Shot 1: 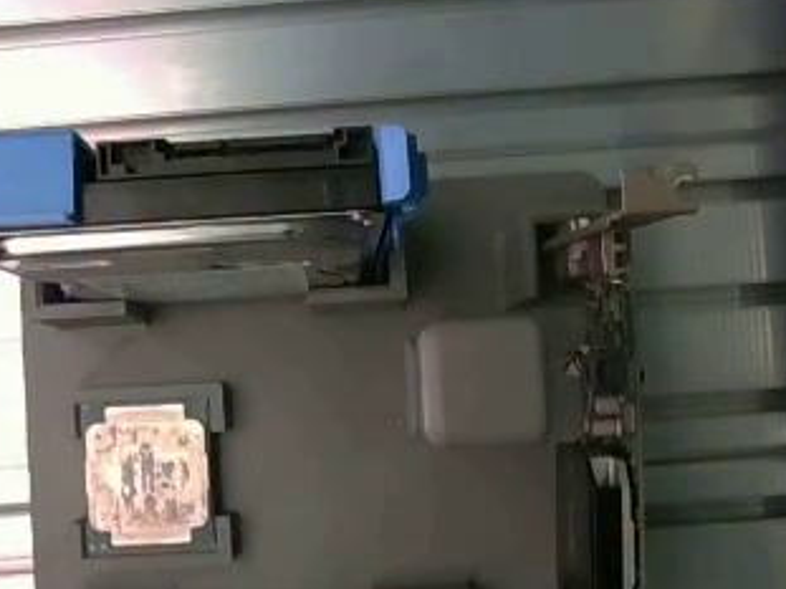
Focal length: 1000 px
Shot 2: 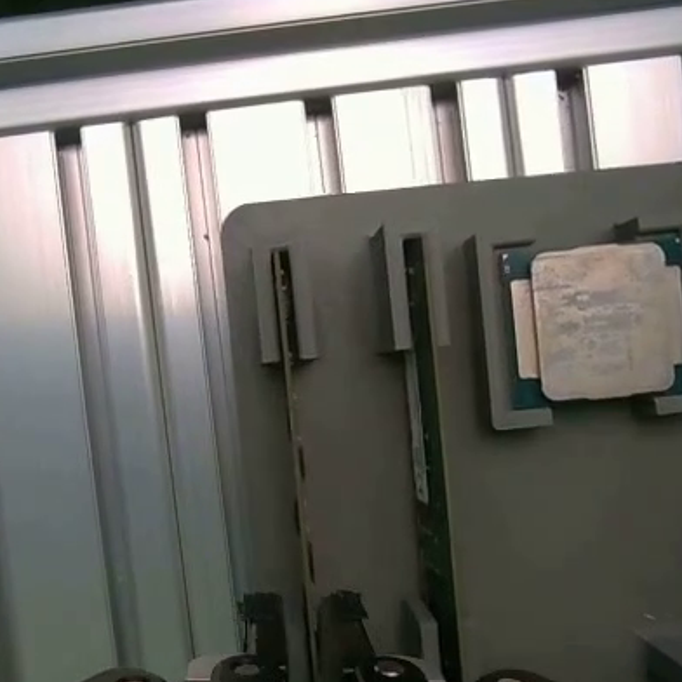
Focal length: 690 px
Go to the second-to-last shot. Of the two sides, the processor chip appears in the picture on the left.
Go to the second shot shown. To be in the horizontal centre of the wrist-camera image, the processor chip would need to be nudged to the left.
